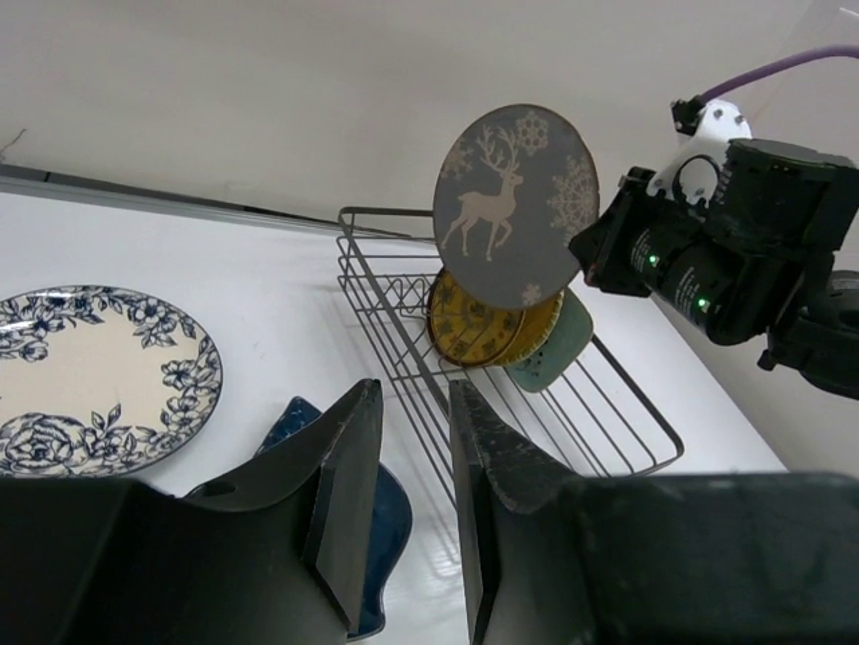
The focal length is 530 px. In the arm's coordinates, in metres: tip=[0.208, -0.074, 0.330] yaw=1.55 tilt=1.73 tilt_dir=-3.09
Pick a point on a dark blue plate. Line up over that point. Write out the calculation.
Dark blue plate: pixel (392, 509)
Where the gripper would land: below the picture
Error right in the picture ≈ 0.081 m
Error up in the picture ≈ 0.138 m
Picture right, in the arm's axes = (cos(yaw), sin(yaw)) = (cos(1.55), sin(1.55)) = (0.021, 1.000)
Picture up, in the arm's axes = (-sin(yaw), cos(yaw)) = (-1.000, 0.021)
Move = error right × picture right + error up × picture up = 0.081 × (0.021, 1.000) + 0.138 × (-1.000, 0.021) = (-0.136, 0.084) m
Goal = tip + move = (0.208, -0.074) + (-0.136, 0.084) = (0.072, 0.010) m
Distance to move = √((-0.136)² + 0.084²) = 0.160 m
Lined up to begin with (within 0.02 m)? 0.160 ≥ 0.02, so no
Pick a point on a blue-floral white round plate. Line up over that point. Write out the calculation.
Blue-floral white round plate: pixel (112, 375)
Where the gripper would land: below the picture
Error right in the picture ≈ -0.184 m
Error up in the picture ≈ 0.224 m
Picture right, in the arm's axes = (cos(yaw), sin(yaw)) = (cos(1.55), sin(1.55)) = (0.021, 1.000)
Picture up, in the arm's axes = (-sin(yaw), cos(yaw)) = (-1.000, 0.021)
Move = error right × picture right + error up × picture up = -0.184 × (0.021, 1.000) + 0.224 × (-1.000, 0.021) = (-0.228, -0.179) m
Goal = tip + move = (0.208, -0.074) + (-0.228, -0.179) = (-0.020, -0.253) m
Distance to move = √((-0.228)² + (-0.179)²) = 0.290 m
Lined up to begin with (within 0.02 m)? 0.290 ≥ 0.02, so no
